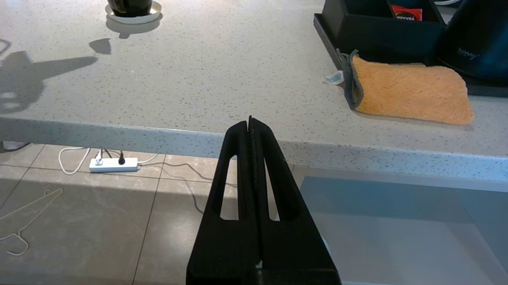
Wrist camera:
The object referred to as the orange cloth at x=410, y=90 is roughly 151 millimeters long.
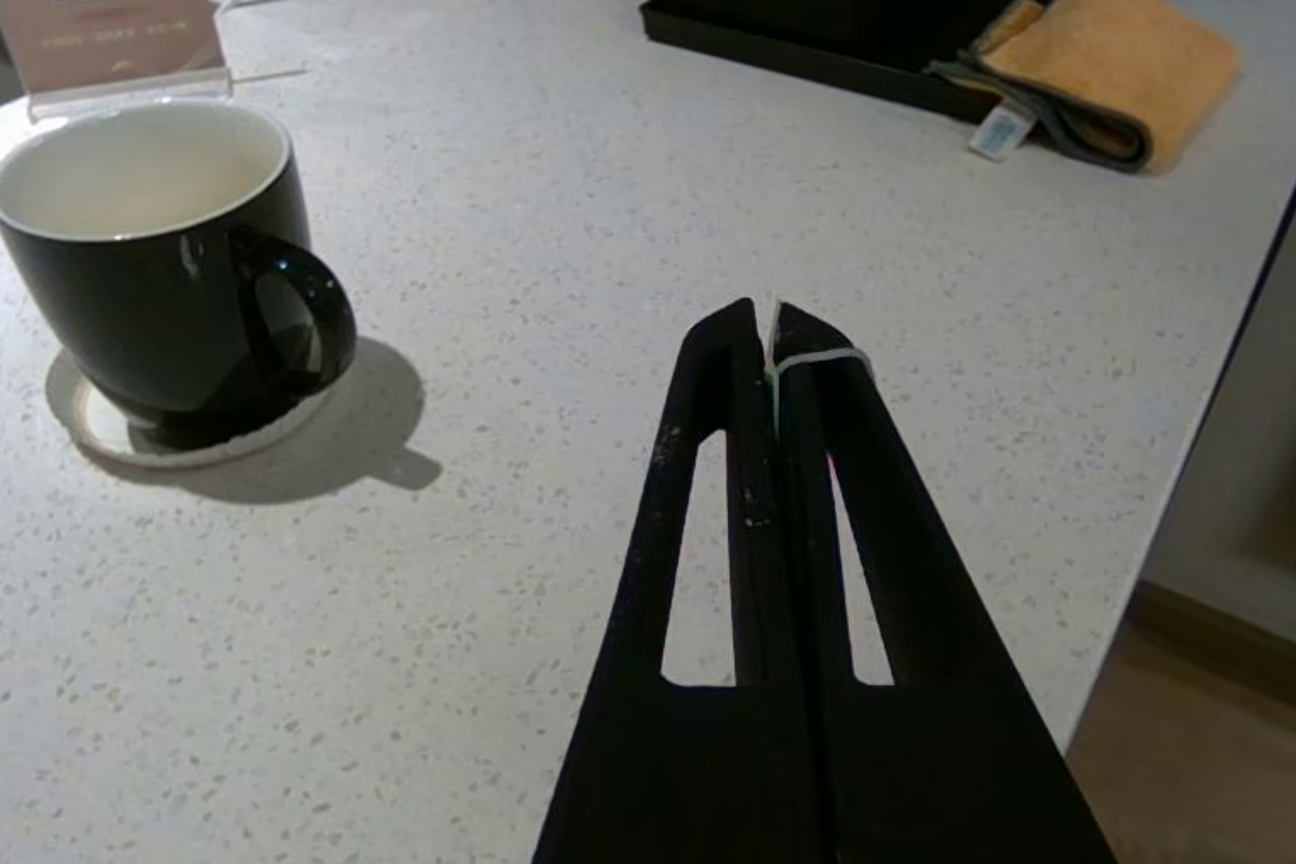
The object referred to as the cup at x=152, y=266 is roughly 123 millimeters long.
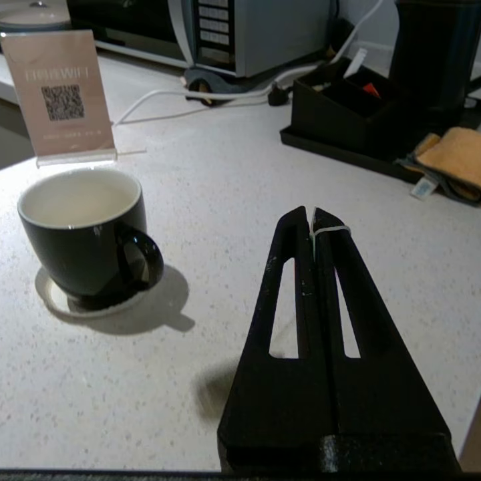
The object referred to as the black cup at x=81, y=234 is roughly 118 millimeters long.
